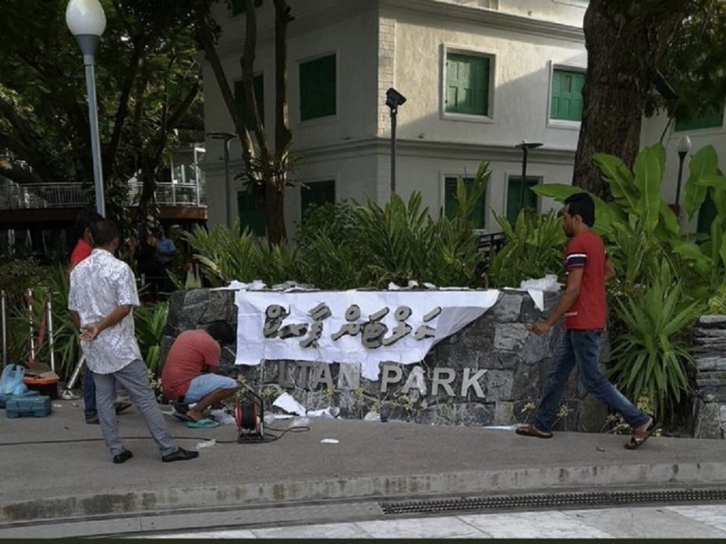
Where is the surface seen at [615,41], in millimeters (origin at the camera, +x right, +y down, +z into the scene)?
(3015, -2754, 7705)

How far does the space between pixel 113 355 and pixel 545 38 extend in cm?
1465

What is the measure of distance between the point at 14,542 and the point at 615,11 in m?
7.78

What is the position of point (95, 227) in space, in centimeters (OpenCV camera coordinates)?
(-188, -32, 454)

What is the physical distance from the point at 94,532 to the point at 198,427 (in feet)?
5.72

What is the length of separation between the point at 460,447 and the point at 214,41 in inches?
519

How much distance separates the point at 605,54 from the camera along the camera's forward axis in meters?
7.81

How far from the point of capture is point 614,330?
18.9 feet

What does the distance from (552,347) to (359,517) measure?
2.44 metres

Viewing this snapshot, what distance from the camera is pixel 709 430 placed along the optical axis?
207 inches

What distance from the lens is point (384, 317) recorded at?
5.84m

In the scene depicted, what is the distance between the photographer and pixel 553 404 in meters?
5.09

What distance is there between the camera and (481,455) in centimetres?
482

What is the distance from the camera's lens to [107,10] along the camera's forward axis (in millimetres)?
11808

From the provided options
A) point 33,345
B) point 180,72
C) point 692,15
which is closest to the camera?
point 33,345

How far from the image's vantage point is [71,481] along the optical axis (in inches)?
170

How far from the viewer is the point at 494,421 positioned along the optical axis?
5.62 metres

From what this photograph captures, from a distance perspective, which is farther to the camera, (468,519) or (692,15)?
(692,15)

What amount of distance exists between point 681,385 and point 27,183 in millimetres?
24565

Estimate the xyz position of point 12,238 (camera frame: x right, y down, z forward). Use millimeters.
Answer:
(-15157, -1443, 27900)

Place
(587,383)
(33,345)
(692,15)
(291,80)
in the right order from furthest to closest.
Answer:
(291,80) > (692,15) > (33,345) > (587,383)

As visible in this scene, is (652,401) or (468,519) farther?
(652,401)

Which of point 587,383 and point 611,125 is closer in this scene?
point 587,383
